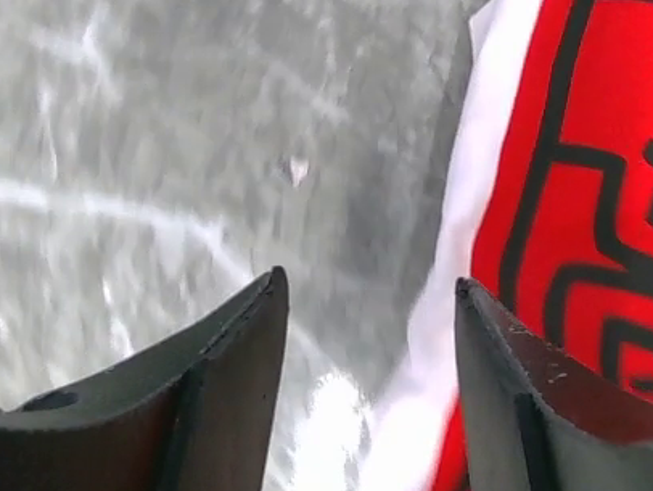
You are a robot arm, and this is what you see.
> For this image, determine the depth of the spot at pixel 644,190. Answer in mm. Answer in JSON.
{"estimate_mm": 194}
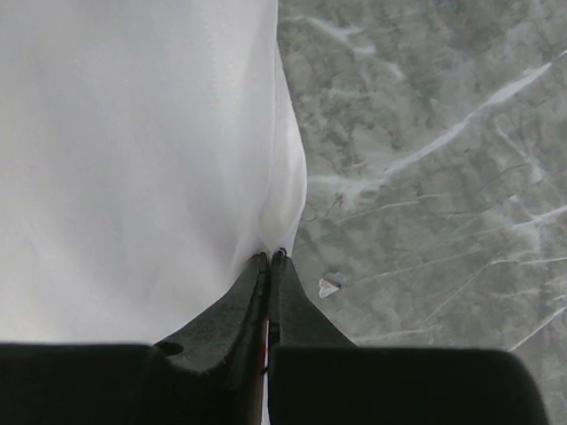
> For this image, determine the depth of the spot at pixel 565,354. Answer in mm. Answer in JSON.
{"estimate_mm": 220}
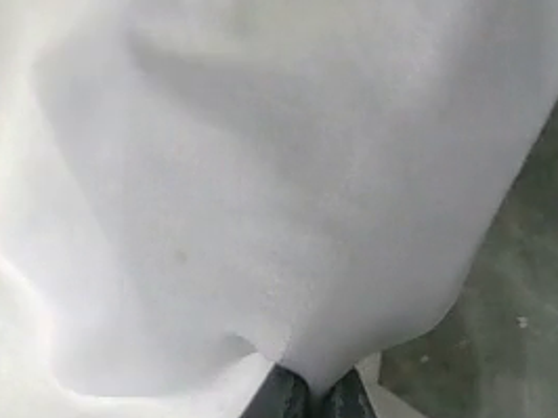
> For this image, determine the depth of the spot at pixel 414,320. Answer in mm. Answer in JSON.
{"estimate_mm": 181}
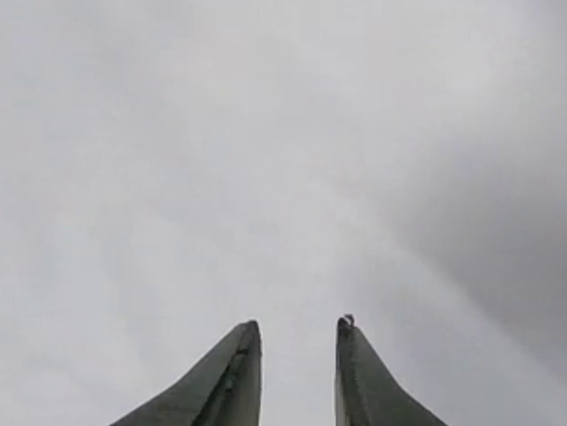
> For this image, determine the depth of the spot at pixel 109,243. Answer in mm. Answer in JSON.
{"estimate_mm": 229}
